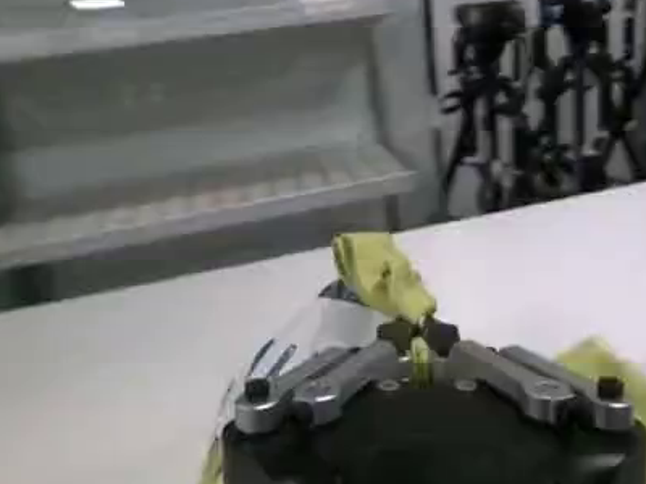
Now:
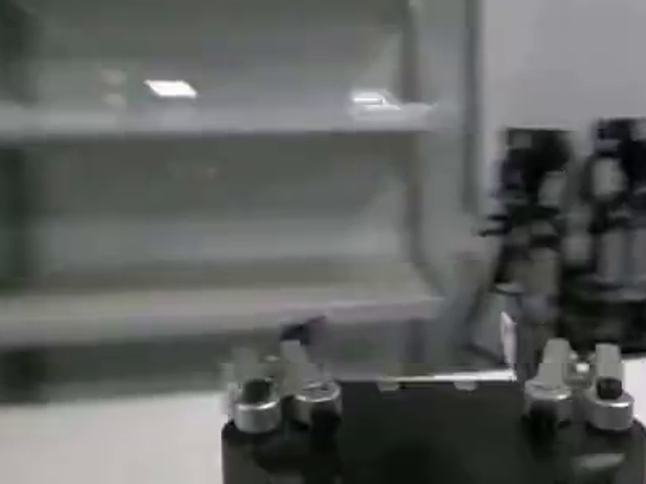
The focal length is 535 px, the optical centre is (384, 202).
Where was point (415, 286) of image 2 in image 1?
[389, 165]
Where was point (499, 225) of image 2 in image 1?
[457, 101]
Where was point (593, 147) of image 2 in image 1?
[541, 15]
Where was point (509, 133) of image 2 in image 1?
[460, 10]
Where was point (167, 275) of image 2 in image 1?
[151, 187]
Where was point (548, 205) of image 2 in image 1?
[503, 76]
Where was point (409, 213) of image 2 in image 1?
[373, 100]
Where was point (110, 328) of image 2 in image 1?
[113, 239]
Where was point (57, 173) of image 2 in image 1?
[18, 102]
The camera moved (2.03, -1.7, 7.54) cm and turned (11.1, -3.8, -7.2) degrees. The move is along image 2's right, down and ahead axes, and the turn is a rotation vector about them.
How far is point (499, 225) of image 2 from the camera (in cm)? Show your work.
Match in image 1: (457, 101)
Lens distortion: small
Without the rotation = (457, 101) rotated by (-11.1, 3.8, 7.2) degrees = (498, 217)
Parallax in y = 217 - 225 = -8 px, too small to triangulate
Depth ~ 130.1 cm
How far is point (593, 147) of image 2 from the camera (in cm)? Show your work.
Match in image 1: (541, 15)
Lens distortion: small
Without the rotation = (541, 15) rotated by (-11.1, 3.8, 7.2) degrees = (588, 145)
Parallax in x = 588 - 593 = -5 px, too small to triangulate
Depth ~ 120.5 cm
